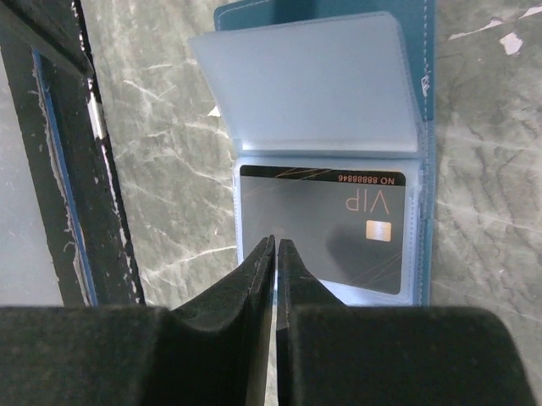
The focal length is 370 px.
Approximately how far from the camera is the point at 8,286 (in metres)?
0.432

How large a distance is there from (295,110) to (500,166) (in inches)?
3.37

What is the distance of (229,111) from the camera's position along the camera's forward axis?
18.2 cm

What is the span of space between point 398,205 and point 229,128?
0.094m

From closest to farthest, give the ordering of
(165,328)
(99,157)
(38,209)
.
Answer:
(165,328) < (99,157) < (38,209)

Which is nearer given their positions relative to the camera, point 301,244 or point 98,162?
point 301,244

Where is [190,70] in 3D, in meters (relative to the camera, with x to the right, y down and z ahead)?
(-0.048, -0.078, 0.219)

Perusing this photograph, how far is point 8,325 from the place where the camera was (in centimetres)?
3.3

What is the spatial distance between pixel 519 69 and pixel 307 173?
0.092 metres

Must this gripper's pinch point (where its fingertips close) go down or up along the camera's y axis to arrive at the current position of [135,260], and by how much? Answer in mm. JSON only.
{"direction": "down", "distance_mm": 25}

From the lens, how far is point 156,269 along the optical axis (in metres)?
0.273

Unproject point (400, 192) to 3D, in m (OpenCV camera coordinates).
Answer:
(0.053, -0.004, 0.149)

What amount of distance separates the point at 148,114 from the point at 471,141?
0.196 meters

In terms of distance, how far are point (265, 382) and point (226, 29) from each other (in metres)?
0.155

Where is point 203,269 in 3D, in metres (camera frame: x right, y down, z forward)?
(-0.044, 0.044, 0.244)

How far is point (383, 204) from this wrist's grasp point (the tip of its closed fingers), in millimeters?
49

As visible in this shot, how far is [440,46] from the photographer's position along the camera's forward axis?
0.141 meters

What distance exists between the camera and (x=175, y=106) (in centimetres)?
23.2

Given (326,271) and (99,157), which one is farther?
(99,157)

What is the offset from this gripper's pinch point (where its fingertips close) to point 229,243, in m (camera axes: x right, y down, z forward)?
(-0.027, 0.007, 0.076)

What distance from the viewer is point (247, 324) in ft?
0.234

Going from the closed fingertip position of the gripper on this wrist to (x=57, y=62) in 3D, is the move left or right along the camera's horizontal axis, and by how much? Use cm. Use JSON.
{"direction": "left", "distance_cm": 6.8}

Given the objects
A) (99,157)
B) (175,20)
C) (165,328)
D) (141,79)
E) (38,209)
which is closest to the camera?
(165,328)

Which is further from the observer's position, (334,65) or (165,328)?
(334,65)

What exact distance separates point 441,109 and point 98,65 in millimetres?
237

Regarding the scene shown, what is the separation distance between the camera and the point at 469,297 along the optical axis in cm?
15.2

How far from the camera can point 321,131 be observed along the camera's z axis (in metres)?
0.162
